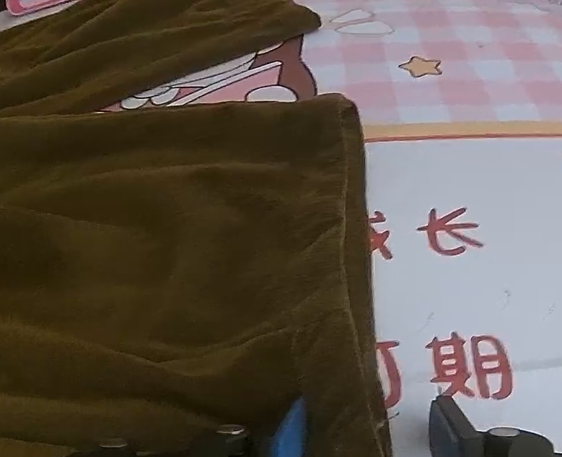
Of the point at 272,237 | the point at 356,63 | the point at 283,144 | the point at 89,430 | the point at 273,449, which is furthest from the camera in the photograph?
the point at 356,63

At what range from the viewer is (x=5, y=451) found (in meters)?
0.16

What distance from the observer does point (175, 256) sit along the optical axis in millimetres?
214

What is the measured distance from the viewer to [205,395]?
167mm

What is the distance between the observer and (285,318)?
0.18 metres

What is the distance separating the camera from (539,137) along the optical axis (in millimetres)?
252

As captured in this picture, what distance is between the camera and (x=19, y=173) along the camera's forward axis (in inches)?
10.65

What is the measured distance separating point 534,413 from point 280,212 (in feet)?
0.41

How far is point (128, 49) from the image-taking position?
33.5 cm

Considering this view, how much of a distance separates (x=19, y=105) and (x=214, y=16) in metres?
0.15

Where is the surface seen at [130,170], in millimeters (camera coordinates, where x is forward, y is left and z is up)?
(247, 71, 28)

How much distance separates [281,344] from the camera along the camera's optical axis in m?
0.17

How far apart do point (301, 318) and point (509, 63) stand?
22.9cm

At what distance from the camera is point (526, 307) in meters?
0.18

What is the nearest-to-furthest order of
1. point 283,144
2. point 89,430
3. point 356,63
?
1. point 89,430
2. point 283,144
3. point 356,63

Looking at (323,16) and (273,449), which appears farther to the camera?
(323,16)

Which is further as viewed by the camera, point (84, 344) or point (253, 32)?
point (253, 32)

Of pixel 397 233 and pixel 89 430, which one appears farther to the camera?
pixel 397 233

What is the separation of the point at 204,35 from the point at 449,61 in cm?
16.3

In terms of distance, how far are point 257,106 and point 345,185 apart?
0.06 metres

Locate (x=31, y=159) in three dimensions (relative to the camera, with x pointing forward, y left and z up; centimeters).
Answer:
(27.2, 13.8, 4.0)

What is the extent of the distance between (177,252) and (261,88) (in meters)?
0.14

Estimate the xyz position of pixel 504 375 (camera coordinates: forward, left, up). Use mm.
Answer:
(166, -75, -49)
